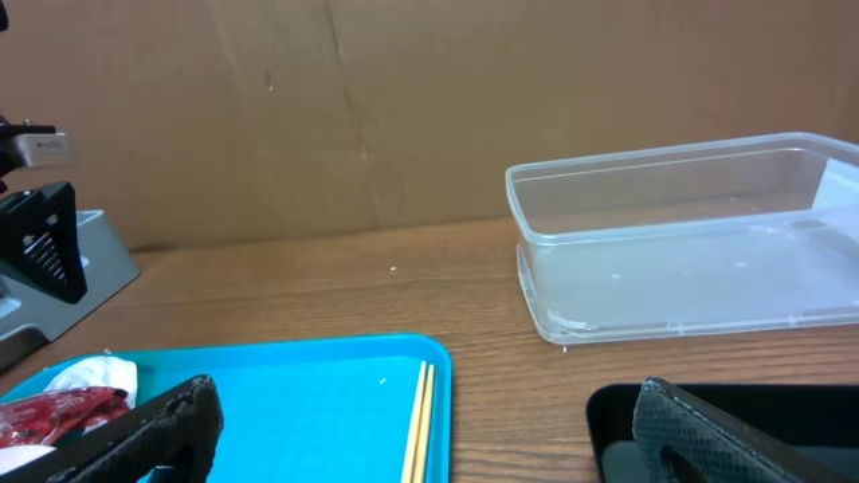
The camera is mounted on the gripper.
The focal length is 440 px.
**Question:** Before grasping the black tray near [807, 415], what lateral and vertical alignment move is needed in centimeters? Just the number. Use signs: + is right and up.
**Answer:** +21.8, -12.3

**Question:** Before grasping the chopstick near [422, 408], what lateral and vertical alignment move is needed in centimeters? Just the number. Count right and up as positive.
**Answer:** -0.4, -17.6

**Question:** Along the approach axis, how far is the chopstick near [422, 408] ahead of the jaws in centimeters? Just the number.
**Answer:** 17.0

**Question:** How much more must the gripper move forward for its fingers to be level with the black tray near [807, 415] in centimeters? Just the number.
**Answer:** 11.3

